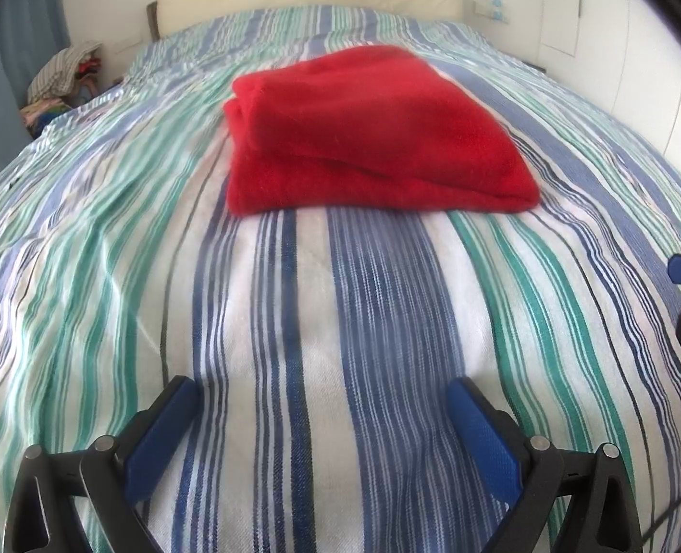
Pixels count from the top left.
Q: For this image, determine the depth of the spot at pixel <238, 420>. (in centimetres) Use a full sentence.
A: The spot at pixel <238, 420> sits 8.2 cm from the camera.
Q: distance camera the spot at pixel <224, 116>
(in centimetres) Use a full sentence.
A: The estimated depth of the spot at pixel <224, 116> from the camera is 24.2 cm.
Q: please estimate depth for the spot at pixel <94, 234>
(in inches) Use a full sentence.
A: The range from the camera to the spot at pixel <94, 234> is 5.1 in.
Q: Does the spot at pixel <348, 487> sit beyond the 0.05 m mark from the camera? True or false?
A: True
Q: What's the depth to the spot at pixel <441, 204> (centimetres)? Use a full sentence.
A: The z-distance from the camera to the spot at pixel <441, 204> is 14.3 cm.
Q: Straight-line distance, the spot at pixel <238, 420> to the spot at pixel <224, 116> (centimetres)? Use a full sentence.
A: Measured point to point, the spot at pixel <238, 420> and the spot at pixel <224, 116> are 27.0 cm apart.
